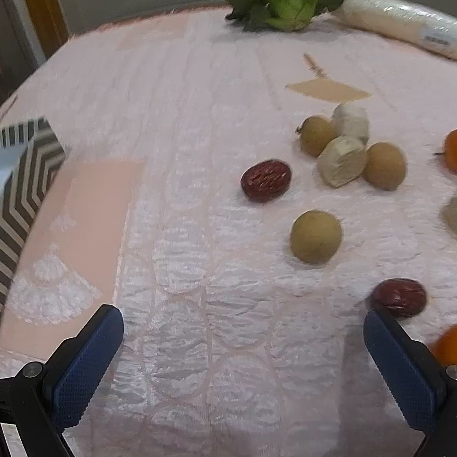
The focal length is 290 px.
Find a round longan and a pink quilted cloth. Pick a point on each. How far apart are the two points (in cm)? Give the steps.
Round longan: at (315, 236), depth ≈ 12.3 cm
Pink quilted cloth: at (176, 122), depth ≈ 20.4 cm
Offset in the image plane ≈ 11.7 cm
Depth offset = 20.4 − 12.3 = 8.1 cm
Straight-line distance = √(offset in the image plane² + depth offset²) = √(11.7² + 8.1²) = 14.2 cm
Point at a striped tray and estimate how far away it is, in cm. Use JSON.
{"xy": [6, 207], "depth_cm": 13.0}
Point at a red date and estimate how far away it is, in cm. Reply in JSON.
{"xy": [399, 297], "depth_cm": 10.8}
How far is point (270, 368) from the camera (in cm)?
11.0
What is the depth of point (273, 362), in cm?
11.1
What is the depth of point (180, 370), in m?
0.110
